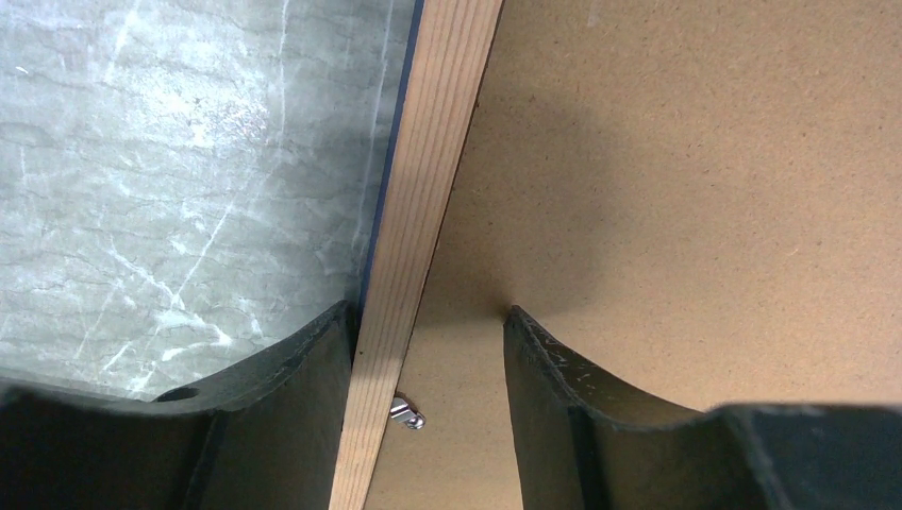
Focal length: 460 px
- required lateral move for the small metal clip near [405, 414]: Left
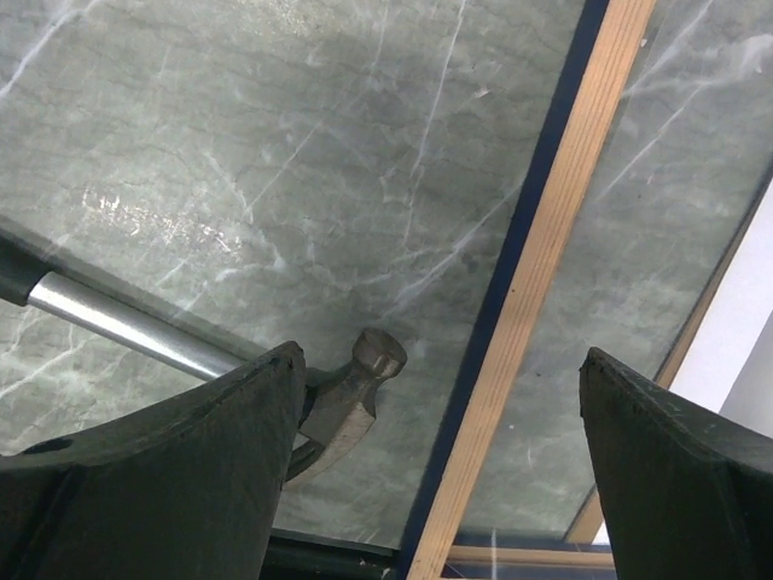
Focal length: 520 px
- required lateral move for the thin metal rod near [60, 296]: Left
